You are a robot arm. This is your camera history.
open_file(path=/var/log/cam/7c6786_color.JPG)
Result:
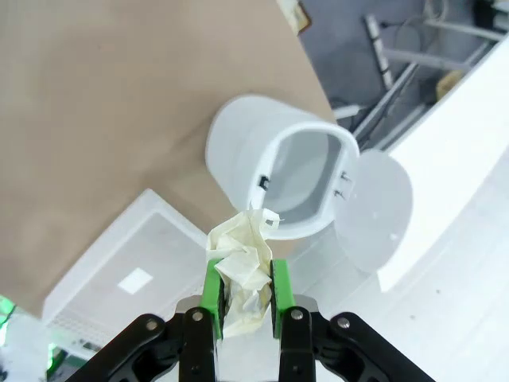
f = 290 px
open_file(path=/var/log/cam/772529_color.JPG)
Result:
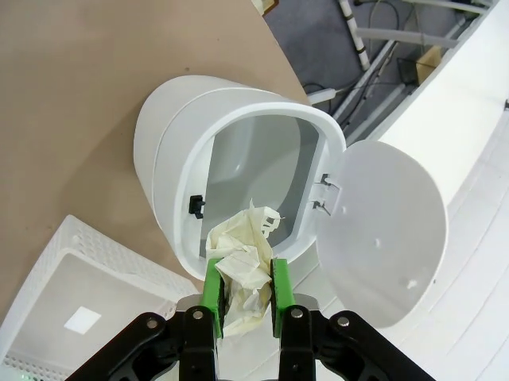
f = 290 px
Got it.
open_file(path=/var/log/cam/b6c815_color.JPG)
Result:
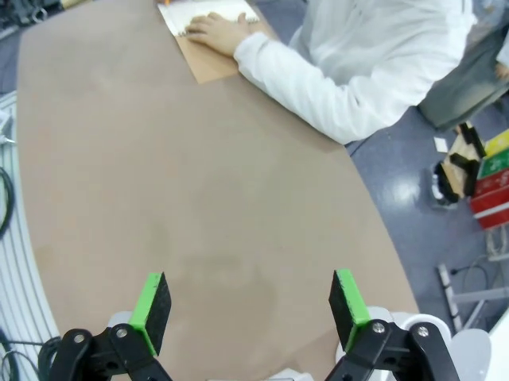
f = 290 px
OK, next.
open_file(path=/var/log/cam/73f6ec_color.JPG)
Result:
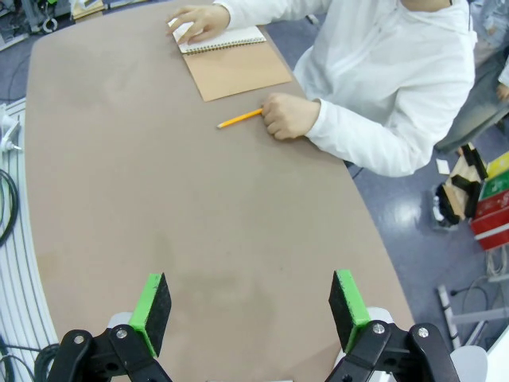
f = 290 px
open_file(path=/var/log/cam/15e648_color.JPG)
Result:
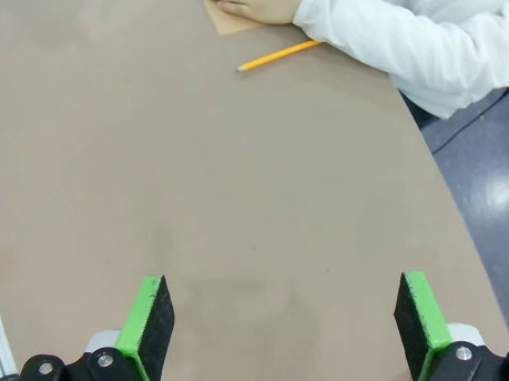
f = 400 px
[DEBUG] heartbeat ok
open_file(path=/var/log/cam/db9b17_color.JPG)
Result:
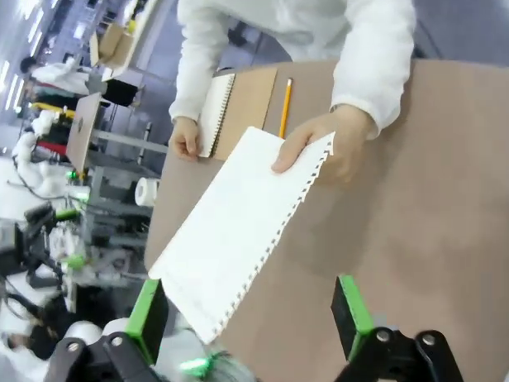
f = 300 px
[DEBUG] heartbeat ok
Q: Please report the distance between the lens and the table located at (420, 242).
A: Somewhere near 33.7 centimeters.
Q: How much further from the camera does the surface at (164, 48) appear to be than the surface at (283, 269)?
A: I'd say 292.0 centimeters.
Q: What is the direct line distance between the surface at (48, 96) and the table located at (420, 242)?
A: Best guess: 371.1 centimeters.
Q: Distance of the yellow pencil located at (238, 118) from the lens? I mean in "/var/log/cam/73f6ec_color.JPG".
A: The yellow pencil located at (238, 118) sits about 53.0 centimeters away.
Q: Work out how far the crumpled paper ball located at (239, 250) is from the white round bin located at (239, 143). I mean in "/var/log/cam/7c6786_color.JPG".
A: That's roughly 17.0 centimeters.
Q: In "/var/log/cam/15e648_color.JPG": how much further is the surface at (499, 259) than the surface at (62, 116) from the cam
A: It's 100.2 centimeters farther away.
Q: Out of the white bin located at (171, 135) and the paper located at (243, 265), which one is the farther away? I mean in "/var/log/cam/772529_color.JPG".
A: The white bin.
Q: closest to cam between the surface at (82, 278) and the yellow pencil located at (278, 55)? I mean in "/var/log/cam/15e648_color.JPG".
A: Should be the surface at (82, 278).
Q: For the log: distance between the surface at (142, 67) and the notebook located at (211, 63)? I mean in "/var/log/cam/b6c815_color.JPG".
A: Straight line: 13.9 centimeters.
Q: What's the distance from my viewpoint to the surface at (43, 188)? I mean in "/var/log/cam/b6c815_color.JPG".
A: Its depth is about 40.1 centimeters.
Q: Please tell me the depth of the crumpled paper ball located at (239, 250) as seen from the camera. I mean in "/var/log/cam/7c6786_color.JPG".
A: About 13.5 centimeters from the camera.
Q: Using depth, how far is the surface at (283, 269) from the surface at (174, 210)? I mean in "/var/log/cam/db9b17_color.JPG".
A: Close to 39.3 centimeters.
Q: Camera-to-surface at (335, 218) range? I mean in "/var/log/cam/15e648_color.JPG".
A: The camera is 47.8 centimeters from the surface at (335, 218).
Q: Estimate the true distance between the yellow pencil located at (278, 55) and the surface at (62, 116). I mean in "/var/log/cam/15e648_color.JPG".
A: The distance is about 29.9 centimeters.
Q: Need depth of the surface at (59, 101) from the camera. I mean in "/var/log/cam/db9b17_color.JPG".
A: It's roughly 282.5 centimeters from the lens.
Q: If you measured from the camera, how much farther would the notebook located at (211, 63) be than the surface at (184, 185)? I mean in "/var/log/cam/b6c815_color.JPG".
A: Roughly 7.6 centimeters farther from the camera.
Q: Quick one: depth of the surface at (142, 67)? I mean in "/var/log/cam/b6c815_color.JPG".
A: I'd say 50.0 centimeters.
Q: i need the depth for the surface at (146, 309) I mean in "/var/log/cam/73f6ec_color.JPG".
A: The depth is 10.3 centimeters.
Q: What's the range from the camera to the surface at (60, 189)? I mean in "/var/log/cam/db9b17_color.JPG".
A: Roughly 203.4 centimeters.
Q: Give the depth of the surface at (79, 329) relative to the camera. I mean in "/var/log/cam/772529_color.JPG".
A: Looks like 31.2 centimeters.
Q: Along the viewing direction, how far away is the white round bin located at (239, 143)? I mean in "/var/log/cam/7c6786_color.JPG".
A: It's roughly 28.5 centimeters from the lens.
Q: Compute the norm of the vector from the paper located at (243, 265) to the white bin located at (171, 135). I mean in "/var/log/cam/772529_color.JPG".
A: ~8.9 centimeters
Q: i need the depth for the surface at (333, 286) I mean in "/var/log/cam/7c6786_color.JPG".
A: I'd estimate 149.1 centimeters.
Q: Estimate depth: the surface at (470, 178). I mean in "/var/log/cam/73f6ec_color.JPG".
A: I'd say 187.2 centimeters.
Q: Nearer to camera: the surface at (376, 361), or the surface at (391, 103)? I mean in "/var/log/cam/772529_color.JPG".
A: Should be the surface at (376, 361).
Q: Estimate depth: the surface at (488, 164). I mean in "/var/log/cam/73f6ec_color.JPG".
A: About 204.3 centimeters.
